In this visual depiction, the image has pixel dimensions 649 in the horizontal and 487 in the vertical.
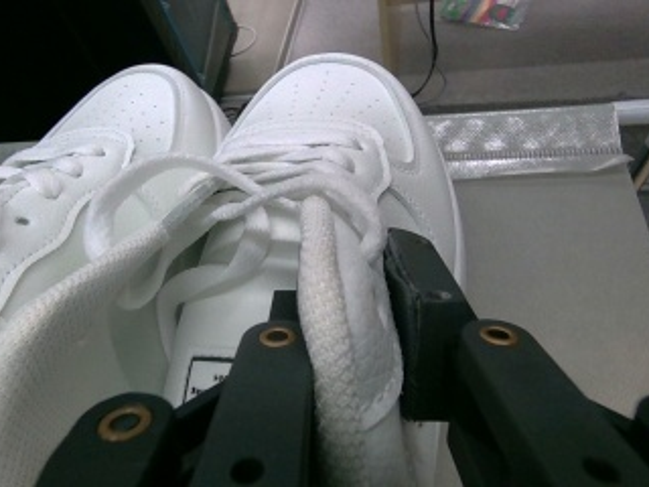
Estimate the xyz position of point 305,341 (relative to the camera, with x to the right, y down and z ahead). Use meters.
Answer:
(-0.003, 0.016, 0.072)

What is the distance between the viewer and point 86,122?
19.3 cm

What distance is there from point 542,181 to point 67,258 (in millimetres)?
192

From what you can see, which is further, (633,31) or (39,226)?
(633,31)

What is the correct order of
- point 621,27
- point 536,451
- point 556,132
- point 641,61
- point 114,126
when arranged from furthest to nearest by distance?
point 621,27 > point 641,61 > point 556,132 > point 114,126 > point 536,451

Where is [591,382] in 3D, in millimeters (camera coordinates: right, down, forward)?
(93, 49, 153)

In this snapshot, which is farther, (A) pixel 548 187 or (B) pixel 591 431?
(A) pixel 548 187

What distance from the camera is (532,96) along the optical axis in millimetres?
1385

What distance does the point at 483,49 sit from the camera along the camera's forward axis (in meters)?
1.555

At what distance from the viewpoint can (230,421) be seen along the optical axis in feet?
0.179

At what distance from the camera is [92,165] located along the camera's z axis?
0.515 ft

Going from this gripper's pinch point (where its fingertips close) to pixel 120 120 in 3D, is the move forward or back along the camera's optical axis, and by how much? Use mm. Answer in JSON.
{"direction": "forward", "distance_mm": 77}

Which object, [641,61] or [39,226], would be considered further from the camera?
[641,61]

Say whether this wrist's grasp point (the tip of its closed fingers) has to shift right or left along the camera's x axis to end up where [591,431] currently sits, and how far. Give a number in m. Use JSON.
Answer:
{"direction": "right", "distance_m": 0.022}

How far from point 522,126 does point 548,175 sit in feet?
0.098

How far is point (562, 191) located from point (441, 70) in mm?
1493

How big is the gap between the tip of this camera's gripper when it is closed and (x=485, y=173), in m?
0.126

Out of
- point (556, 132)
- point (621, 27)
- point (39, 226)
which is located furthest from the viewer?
point (621, 27)

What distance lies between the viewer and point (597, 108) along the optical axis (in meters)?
0.212

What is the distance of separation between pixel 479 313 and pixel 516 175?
0.242 ft

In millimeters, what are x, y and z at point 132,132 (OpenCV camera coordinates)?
(-79, -46, 182)

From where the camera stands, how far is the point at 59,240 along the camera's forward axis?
0.376 feet

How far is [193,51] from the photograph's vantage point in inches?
56.82

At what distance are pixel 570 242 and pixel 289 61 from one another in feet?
5.710

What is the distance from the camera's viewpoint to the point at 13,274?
4.42 inches

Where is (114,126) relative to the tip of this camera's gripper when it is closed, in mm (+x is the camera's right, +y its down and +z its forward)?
(-97, -55, 72)

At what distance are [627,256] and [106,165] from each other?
0.669ft
